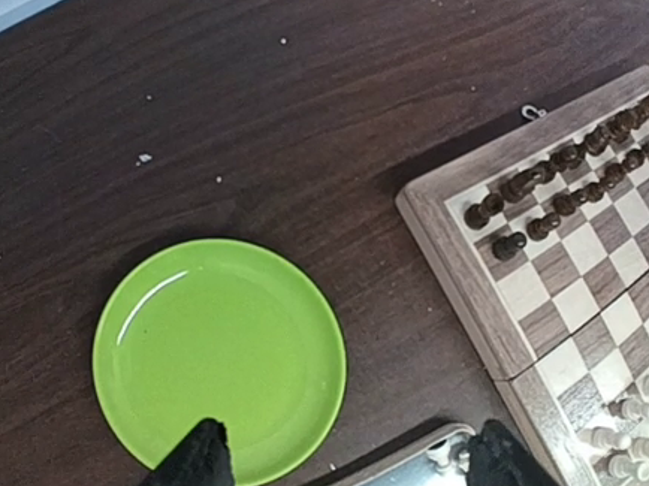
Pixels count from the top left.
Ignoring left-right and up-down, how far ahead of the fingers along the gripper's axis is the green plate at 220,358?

around 15.3 centimeters

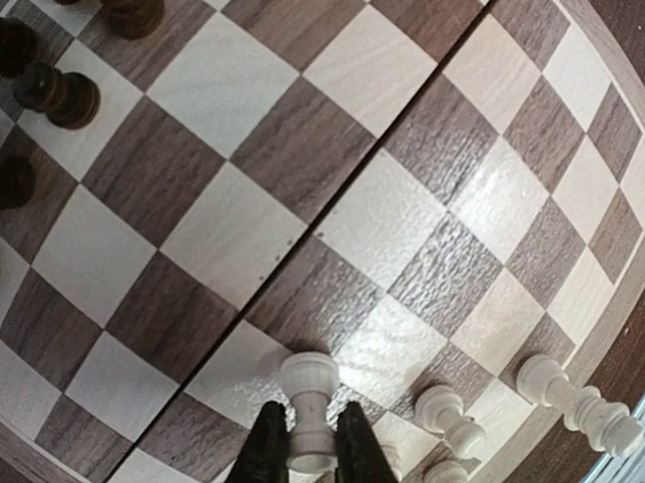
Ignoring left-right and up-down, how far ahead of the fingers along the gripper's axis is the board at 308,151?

around 3.7 centimeters

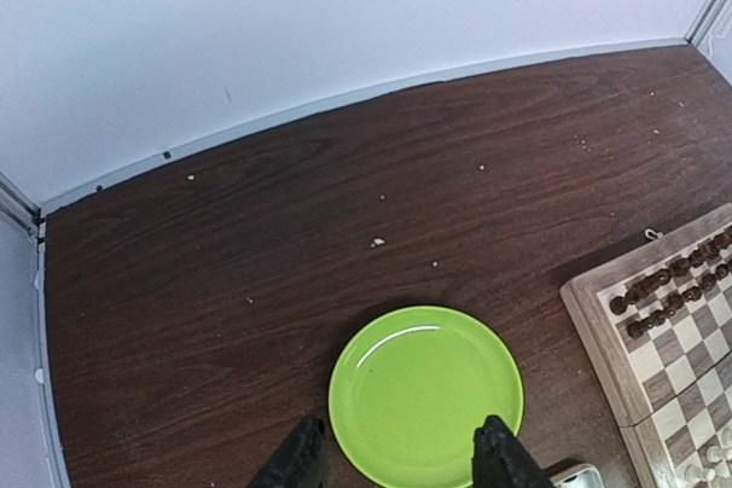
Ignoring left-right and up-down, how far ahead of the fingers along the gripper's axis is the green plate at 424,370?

around 17.3 centimeters

